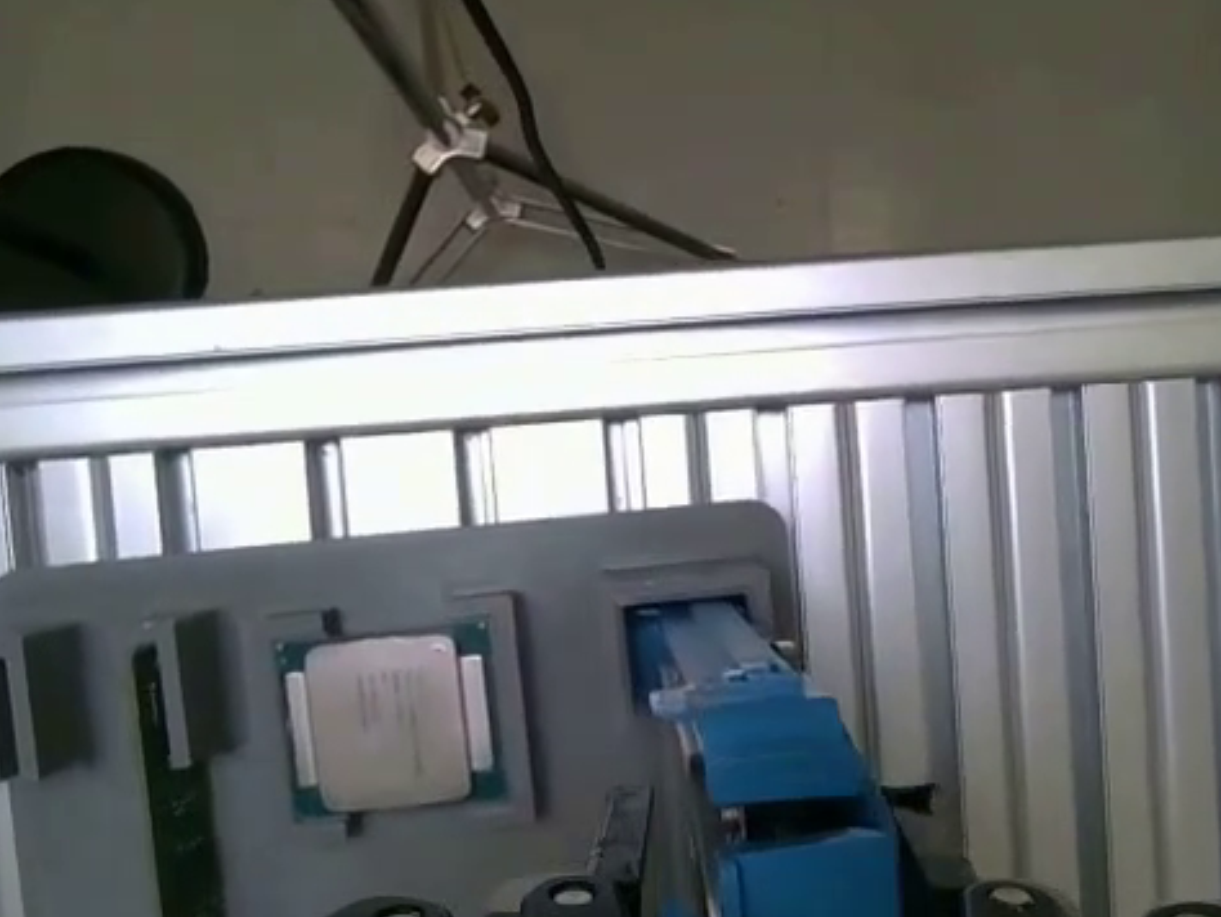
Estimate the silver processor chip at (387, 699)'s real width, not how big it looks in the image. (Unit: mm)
39 mm
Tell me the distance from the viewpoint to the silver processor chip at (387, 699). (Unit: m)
0.250 m
